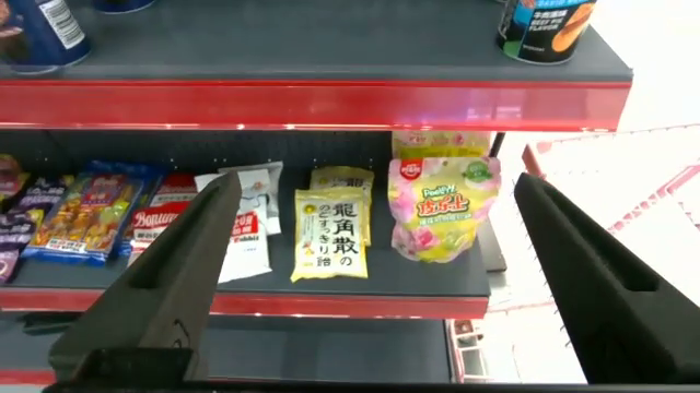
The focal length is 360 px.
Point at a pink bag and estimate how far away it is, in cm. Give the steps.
Position in the image: (442, 207)
Endpoints: (391, 209), (488, 209)
Apparent size = 488 − 391 = 97 px
Real size ≈ 15.3 cm
Distance from the camera = focal length × real size ÷ apparent size = 360 × 15.3 ÷ 97 = 56.8 cm
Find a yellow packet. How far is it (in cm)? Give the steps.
Position in the image: (328, 235)
Endpoints: (296, 235), (361, 232)
Apparent size = √((361 − 296)² + (235 − 232)²) = 65 px
Real size ≈ 11.8 cm
Distance from the camera = focal length × real size ÷ apparent size = 360 × 11.8 ÷ 65 = 65.4 cm
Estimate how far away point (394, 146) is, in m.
0.616
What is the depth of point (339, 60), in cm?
29.5
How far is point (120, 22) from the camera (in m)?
0.355
